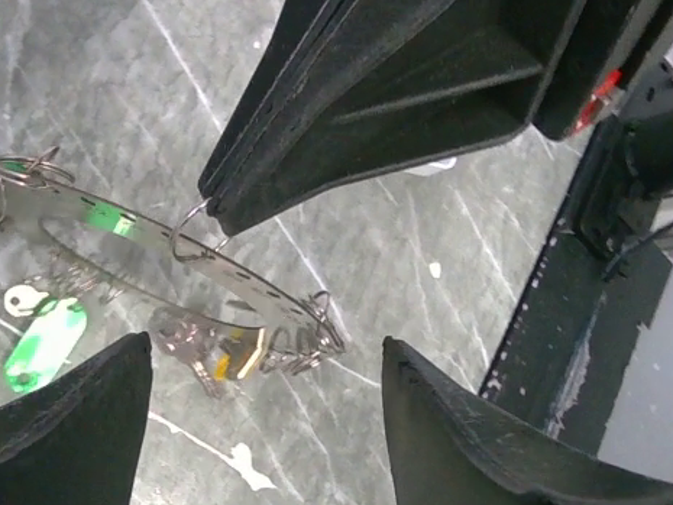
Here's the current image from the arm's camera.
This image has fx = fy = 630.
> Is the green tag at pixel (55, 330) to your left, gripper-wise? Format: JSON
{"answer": true}
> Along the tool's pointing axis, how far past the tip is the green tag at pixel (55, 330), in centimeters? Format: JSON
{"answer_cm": 9.1}
